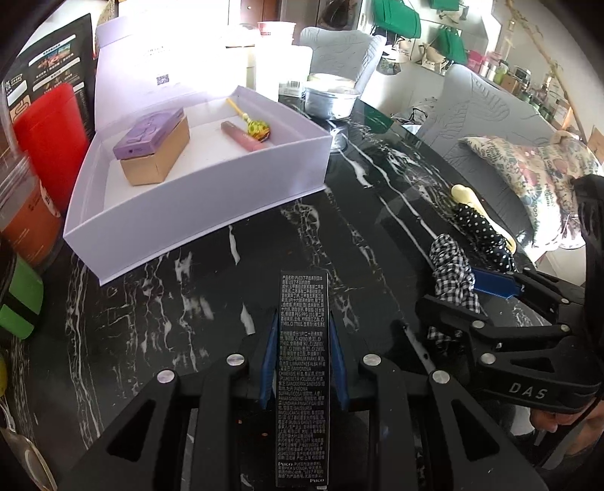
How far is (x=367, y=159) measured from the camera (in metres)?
0.26

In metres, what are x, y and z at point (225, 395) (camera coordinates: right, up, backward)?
(-0.023, -0.043, -0.060)

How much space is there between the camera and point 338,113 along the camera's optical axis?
1.015 feet

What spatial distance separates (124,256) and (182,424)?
0.435ft

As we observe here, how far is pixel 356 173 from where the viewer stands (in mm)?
241

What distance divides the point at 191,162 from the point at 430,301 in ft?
0.86

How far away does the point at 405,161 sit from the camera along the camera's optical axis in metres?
0.28

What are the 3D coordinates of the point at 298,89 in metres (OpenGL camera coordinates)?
(-0.004, 0.339, -0.384)

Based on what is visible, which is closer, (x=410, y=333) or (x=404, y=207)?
(x=410, y=333)

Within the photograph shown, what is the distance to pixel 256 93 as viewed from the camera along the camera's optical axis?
0.24 m

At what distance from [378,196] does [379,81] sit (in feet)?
6.90

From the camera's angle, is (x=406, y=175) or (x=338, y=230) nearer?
(x=338, y=230)

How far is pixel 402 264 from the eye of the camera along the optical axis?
0.17 m

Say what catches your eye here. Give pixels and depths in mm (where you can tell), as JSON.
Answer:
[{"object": "long black printed carton", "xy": [303, 378], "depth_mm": 95}, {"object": "purple-topped brown box", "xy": [155, 145], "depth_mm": 167}, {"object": "floral cushion", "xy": [529, 170]}, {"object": "yellow-green trinket", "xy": [257, 127], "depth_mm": 236}, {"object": "pink tube", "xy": [240, 136], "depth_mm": 243}, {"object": "open lilac box", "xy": [196, 196], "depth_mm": 143}]

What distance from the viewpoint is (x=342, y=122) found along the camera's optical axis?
332 millimetres

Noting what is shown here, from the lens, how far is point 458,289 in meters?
0.14

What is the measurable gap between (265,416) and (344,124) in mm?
383

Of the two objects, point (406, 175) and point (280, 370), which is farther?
point (406, 175)
